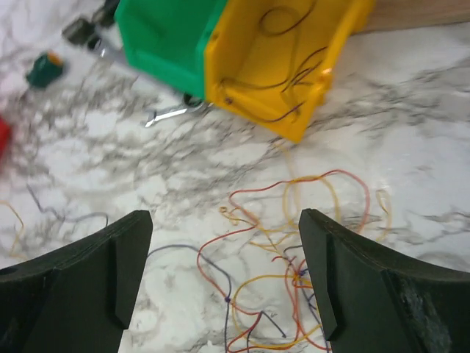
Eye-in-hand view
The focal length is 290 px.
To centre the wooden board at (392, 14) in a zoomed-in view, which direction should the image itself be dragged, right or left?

left

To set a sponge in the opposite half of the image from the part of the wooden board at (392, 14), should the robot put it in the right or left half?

left

